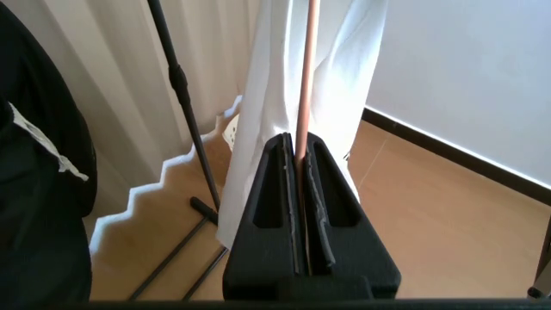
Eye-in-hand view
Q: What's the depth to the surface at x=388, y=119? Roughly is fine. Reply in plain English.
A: In this image, the depth of the surface at x=388, y=119 is roughly 135 centimeters.
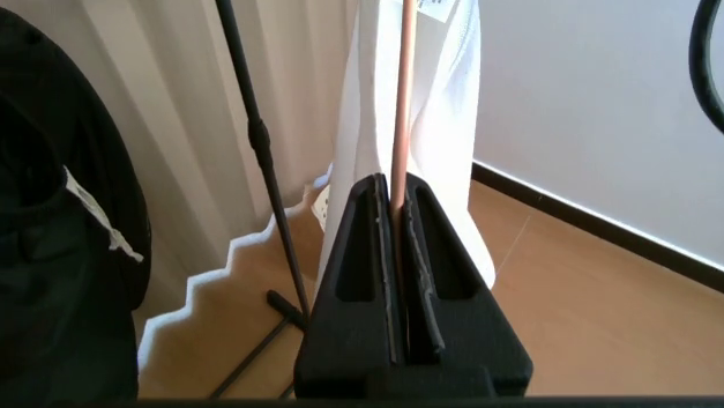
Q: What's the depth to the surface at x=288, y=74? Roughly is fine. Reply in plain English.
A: In this image, the depth of the surface at x=288, y=74 is roughly 105 centimeters.
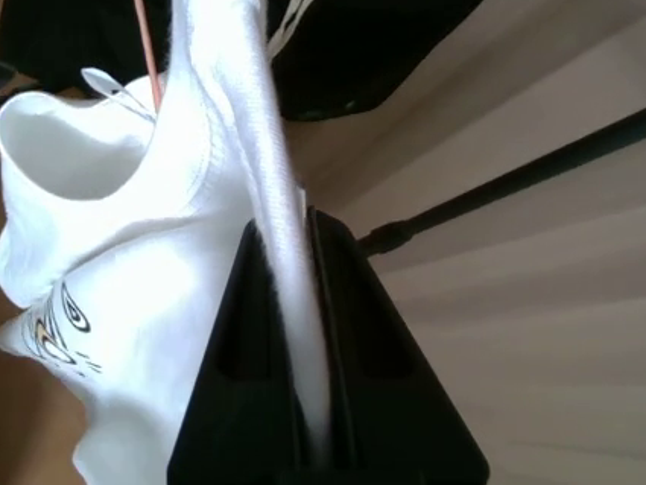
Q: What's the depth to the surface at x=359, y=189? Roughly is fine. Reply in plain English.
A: In this image, the depth of the surface at x=359, y=189 is roughly 126 centimeters.
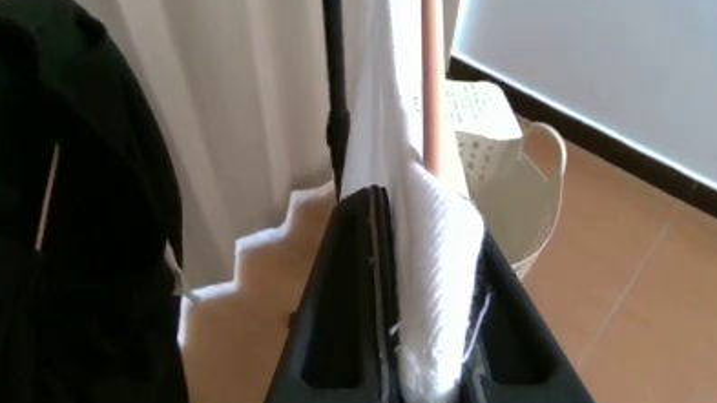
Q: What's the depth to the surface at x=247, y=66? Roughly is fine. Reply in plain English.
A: In this image, the depth of the surface at x=247, y=66 is roughly 104 centimeters.
